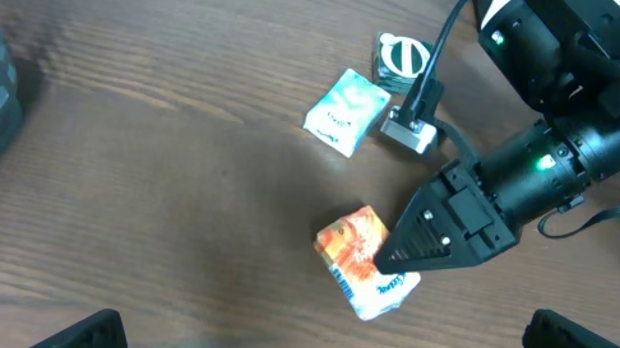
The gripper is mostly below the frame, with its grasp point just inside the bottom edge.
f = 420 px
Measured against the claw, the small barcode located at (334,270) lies right.
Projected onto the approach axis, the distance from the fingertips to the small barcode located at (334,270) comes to 19.0cm.
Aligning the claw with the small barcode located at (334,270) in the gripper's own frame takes 1.0cm right and 12.7cm down.
